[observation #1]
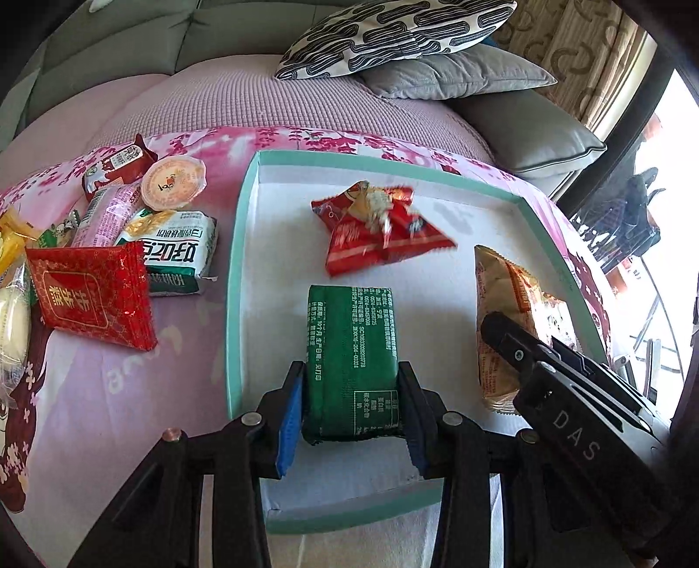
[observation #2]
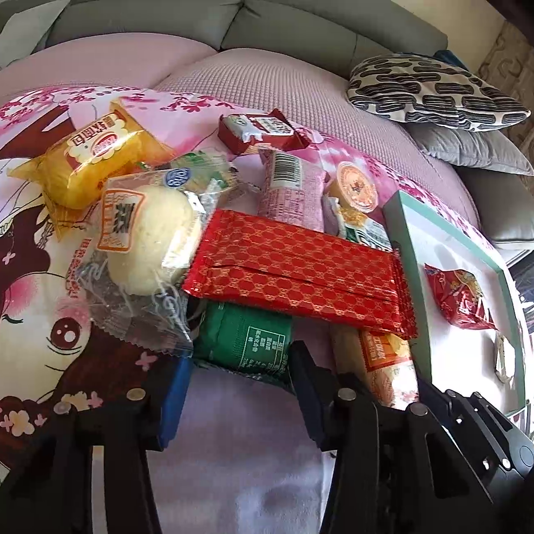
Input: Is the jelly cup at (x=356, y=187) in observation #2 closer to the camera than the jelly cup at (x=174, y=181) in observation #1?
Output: Nope
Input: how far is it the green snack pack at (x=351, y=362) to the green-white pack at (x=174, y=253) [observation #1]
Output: 0.108 m
